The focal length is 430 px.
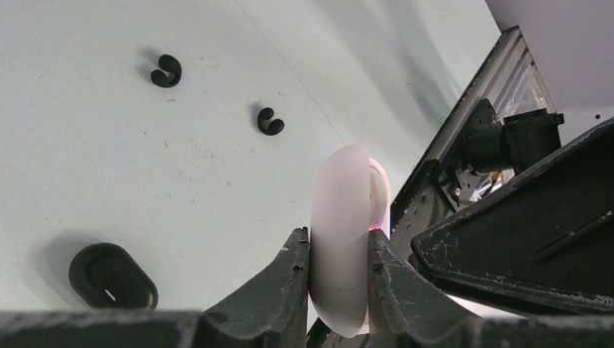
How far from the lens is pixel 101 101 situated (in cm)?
33.6

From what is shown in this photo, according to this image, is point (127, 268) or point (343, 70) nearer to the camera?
point (127, 268)

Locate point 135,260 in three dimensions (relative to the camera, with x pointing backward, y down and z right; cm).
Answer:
(-33.5, 6.6, -13.0)

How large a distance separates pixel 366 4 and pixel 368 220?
45.3 centimetres

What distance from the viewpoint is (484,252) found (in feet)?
0.41

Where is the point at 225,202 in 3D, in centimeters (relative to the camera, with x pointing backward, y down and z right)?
(-38.4, 2.6, -7.1)

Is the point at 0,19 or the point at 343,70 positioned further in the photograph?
the point at 343,70

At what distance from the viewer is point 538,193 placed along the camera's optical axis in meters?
0.13

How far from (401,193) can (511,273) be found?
1.345 ft

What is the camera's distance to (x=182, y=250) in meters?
0.36

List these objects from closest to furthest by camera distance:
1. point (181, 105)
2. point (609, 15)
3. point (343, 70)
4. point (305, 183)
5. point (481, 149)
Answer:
1. point (181, 105)
2. point (305, 183)
3. point (343, 70)
4. point (481, 149)
5. point (609, 15)

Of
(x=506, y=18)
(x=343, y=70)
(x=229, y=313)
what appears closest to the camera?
(x=229, y=313)

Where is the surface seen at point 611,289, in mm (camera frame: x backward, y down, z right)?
(-111, 33, 86)

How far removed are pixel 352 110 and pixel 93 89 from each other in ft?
0.86

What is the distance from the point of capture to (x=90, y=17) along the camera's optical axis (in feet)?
1.12

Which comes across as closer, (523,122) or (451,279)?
(451,279)

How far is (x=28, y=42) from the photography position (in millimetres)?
315

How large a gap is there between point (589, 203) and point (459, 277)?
0.151 ft

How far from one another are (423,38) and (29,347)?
2.028 ft

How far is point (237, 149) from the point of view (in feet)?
1.30

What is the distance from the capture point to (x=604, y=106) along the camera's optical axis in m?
0.75

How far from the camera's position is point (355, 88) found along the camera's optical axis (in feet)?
1.63

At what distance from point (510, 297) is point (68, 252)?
0.30 metres
